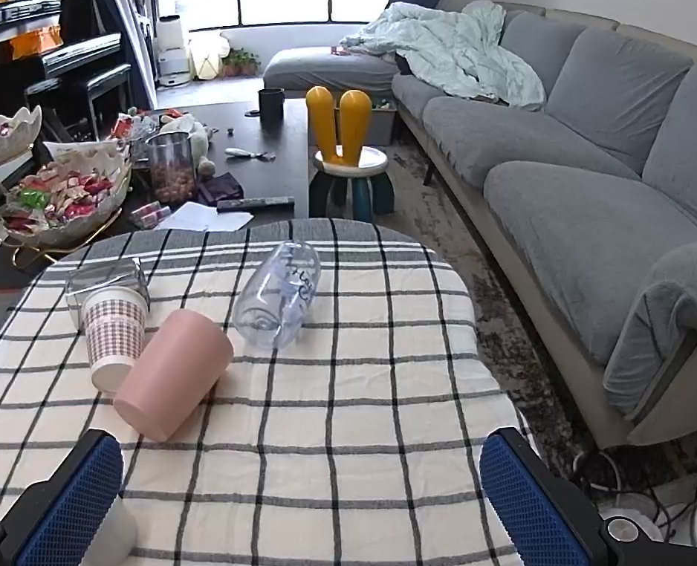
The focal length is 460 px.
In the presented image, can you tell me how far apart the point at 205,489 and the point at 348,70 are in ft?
8.137

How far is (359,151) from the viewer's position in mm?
1481

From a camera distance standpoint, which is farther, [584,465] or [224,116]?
[224,116]

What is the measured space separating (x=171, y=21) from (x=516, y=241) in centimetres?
445.1

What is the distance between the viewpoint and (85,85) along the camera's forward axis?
221.1cm

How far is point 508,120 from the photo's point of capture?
4.950 ft

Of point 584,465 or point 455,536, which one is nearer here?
point 455,536

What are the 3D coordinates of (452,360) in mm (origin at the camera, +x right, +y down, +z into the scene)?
(107, 78, 455)

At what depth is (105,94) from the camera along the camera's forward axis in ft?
8.680

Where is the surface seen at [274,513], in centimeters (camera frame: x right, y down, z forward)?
(-5.4, 17.6, 31.5)

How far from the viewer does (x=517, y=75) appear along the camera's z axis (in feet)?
6.264

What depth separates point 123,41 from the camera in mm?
2754

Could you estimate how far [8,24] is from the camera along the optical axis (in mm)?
1711

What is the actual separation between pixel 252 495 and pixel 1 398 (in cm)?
29.8

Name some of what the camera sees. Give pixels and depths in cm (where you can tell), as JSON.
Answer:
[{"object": "dark coffee table", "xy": [250, 167], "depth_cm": 109.7}, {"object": "clear plastic cup", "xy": [277, 297]}, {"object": "grey sofa", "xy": [665, 182], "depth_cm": 114.7}, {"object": "patterned paper cup", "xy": [114, 334], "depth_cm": 38.9}, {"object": "pink cup", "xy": [175, 375], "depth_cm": 35.5}]

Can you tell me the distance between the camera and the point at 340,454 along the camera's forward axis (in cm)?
36.3

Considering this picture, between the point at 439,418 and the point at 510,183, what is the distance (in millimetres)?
869

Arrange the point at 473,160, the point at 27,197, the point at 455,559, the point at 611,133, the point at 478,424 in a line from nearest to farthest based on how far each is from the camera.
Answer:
1. the point at 455,559
2. the point at 478,424
3. the point at 27,197
4. the point at 473,160
5. the point at 611,133
